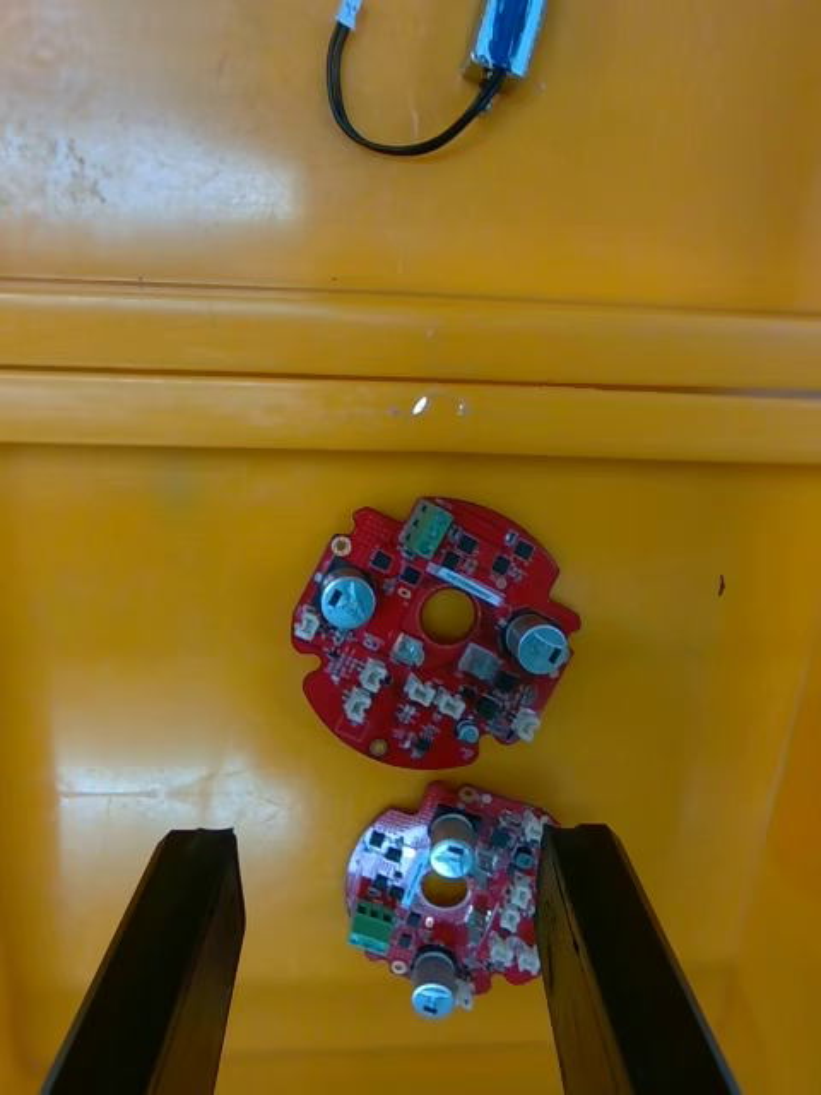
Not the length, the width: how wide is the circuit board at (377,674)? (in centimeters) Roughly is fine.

Around 9 centimeters, I'd say.

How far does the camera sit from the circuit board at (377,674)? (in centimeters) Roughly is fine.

I'd say 21 centimeters.

